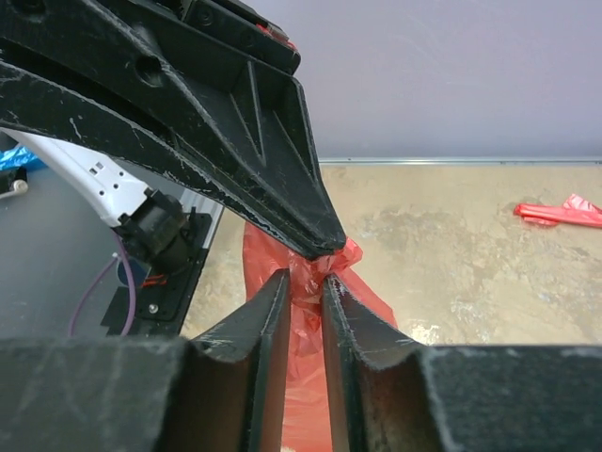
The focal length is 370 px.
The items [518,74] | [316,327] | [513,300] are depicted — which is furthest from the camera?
[518,74]

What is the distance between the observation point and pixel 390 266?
0.550 meters

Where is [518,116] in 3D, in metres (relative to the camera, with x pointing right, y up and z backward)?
(0.357, 0.196, -0.623)

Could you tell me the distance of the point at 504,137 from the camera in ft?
2.161

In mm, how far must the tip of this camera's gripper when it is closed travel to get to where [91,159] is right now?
407

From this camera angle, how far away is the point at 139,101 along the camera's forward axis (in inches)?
4.55

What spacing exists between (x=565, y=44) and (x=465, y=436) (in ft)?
2.208

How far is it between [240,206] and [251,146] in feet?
0.072

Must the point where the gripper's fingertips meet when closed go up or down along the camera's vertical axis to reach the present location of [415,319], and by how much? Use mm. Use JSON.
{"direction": "down", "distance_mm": 100}

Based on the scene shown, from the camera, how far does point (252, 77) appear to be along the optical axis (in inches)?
5.49

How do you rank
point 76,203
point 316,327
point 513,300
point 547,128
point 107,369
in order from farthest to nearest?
1. point 76,203
2. point 547,128
3. point 513,300
4. point 316,327
5. point 107,369

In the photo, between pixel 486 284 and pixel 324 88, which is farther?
pixel 324 88

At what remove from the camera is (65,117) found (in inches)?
4.68

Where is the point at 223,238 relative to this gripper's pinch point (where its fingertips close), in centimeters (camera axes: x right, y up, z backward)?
(-14.3, 0.6, -47.9)

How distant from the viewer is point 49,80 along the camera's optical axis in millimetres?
112

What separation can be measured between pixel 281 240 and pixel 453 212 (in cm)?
52.4

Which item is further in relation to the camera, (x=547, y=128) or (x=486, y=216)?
(x=547, y=128)

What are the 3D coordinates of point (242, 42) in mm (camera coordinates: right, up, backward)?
(-26, 73, -142)

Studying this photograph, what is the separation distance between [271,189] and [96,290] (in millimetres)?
591

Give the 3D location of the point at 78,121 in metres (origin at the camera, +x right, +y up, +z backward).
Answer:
(-0.076, 0.036, -0.120)

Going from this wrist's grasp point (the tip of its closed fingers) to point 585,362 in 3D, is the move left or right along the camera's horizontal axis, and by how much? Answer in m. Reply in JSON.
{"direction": "right", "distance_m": 0.026}

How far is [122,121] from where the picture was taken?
12.0 cm

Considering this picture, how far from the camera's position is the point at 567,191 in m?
0.581

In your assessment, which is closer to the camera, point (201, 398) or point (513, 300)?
point (201, 398)

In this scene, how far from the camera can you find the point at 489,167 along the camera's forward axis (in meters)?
0.640

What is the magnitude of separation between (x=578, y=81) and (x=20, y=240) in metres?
1.000

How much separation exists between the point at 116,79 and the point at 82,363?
4.18 inches
